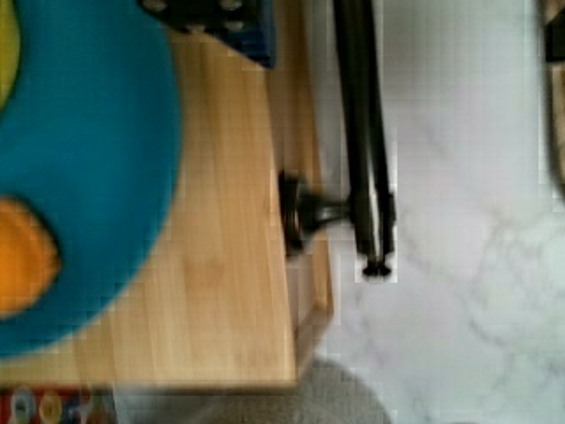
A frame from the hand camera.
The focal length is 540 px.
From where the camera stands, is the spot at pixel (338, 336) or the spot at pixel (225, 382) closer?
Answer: The spot at pixel (225, 382)
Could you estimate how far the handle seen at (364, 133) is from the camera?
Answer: 11.2 inches
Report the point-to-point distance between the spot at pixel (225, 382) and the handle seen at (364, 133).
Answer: 5.8 inches
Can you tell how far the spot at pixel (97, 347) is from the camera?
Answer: 11.4 inches
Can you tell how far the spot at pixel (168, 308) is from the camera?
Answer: 10.9 inches
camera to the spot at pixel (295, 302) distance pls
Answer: 11.6 inches
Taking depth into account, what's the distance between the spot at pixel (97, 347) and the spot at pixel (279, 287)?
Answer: 4.2 inches
